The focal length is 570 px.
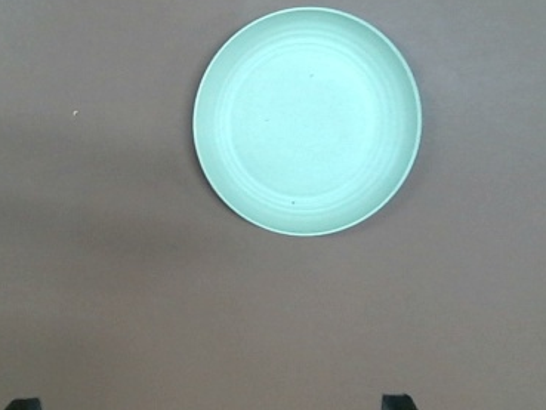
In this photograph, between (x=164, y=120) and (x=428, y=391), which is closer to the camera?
(x=164, y=120)

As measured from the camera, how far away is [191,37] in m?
0.57

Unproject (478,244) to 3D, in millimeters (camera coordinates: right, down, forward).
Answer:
(217, 42, 614)

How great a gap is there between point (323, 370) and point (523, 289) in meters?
0.23

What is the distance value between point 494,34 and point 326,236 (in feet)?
0.87

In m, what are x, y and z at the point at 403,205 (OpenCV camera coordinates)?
(0.136, 0.000, 0.606)

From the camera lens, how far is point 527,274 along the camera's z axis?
620 millimetres

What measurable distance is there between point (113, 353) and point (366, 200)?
12.67 inches

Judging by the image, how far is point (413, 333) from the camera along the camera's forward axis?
2.067 ft

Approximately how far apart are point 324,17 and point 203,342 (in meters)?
0.36

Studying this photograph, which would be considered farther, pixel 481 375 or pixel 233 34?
pixel 481 375

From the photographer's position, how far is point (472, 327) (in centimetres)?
63.0

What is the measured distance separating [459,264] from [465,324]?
0.226ft

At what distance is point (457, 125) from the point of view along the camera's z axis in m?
0.59

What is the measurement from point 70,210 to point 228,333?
21.6 centimetres

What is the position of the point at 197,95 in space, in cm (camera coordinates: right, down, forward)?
(-7.5, -10.8, 56.3)

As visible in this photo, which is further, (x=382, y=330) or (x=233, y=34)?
(x=382, y=330)

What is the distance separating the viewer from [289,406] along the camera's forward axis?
2.104 ft

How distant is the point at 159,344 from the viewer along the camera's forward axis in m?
0.63

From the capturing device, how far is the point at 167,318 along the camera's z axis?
0.62 meters

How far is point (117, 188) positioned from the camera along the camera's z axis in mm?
599
